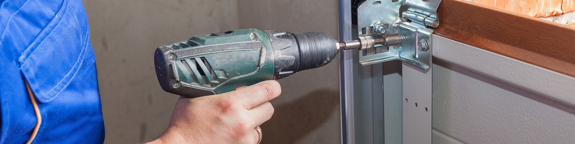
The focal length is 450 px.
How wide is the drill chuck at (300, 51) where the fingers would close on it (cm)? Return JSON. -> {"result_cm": 4.1}
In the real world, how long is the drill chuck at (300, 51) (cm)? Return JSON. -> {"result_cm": 7.1}
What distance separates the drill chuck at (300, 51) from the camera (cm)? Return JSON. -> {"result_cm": 49.7}
